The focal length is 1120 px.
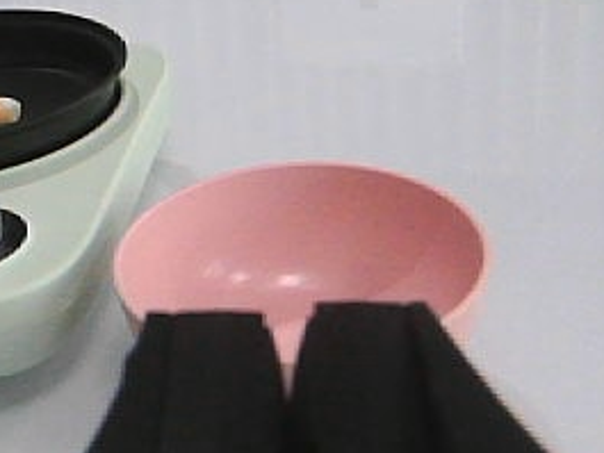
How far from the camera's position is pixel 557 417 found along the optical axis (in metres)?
0.41

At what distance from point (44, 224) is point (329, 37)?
14.71 inches

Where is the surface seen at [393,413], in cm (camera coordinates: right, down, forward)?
(0.8, 1.6, 9.8)

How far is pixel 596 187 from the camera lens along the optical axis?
555mm

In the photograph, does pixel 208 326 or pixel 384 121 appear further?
pixel 384 121

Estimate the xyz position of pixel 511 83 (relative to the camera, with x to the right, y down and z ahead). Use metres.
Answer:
(0.126, -0.086, 0.672)

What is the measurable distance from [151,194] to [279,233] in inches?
5.46

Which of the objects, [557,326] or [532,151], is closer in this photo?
[557,326]

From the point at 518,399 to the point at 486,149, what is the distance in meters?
0.21

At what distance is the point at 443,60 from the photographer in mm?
709

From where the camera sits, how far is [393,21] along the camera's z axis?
776mm

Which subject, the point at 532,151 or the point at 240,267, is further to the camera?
the point at 532,151

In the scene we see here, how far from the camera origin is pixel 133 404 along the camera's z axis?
0.10 metres

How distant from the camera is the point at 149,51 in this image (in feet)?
1.89

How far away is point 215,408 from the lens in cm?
9.7

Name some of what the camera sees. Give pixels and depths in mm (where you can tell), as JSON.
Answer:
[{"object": "pink bowl", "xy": [302, 244], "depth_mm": 437}, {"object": "black pan", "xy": [87, 78]}]

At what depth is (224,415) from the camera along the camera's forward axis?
96 millimetres

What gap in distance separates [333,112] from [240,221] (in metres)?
0.22
